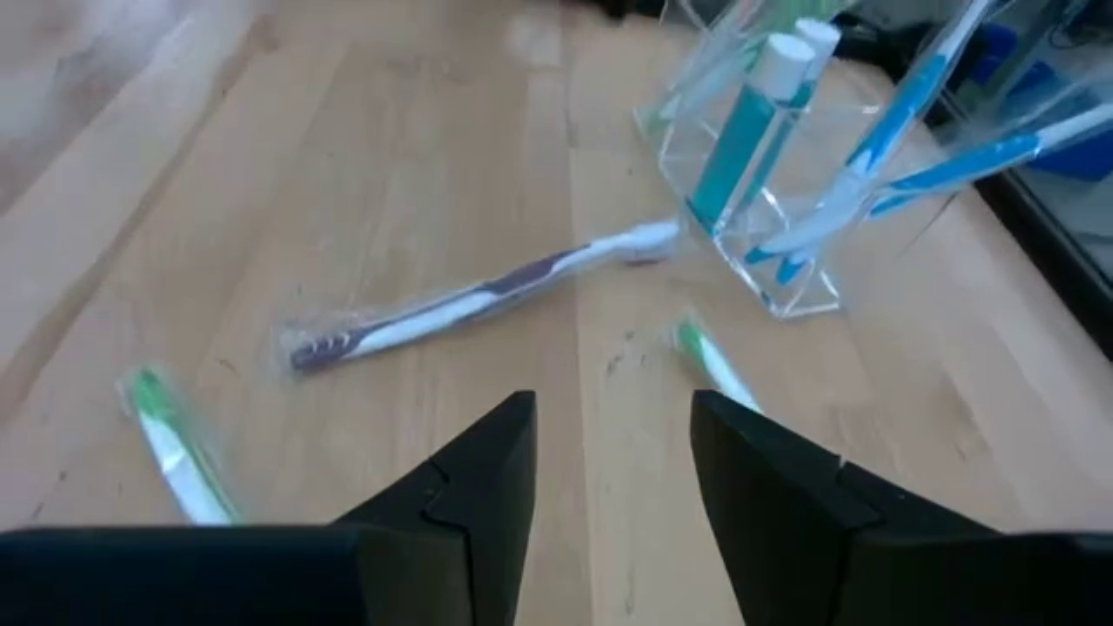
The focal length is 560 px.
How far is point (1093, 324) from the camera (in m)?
0.315
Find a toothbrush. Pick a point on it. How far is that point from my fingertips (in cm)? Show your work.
Where the fingertips would meet: pixel (613, 412), depth ≈ 10.9 cm
Toothbrush: pixel (644, 244), depth ≈ 26.8 cm
Ahead = object depth - fingertip depth = 26.8 - 10.9 = 15.9 cm
Right of the fingertips ≈ 3.0 cm
Down from the fingertips ≈ -5.3 cm
Straight-line distance = √(ahead² + right² + down²) = √(15.9² + 3.0² + (-5.3)²) = 17.0 cm
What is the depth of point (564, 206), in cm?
29.6
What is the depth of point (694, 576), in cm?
18.7
